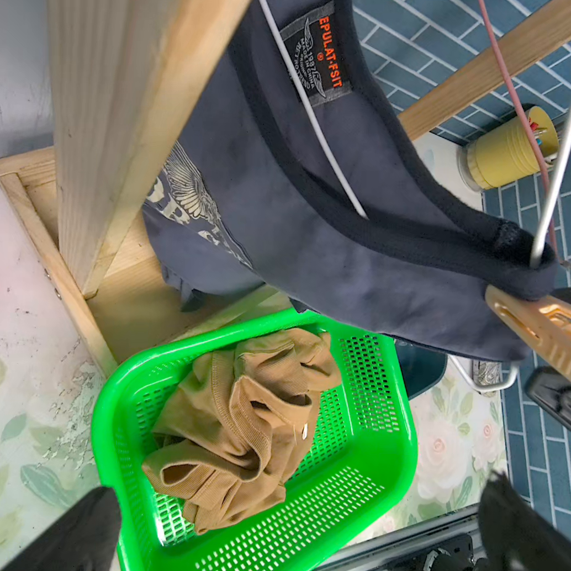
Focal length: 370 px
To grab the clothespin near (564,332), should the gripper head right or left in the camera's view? right
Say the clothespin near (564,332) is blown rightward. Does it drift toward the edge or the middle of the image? the edge
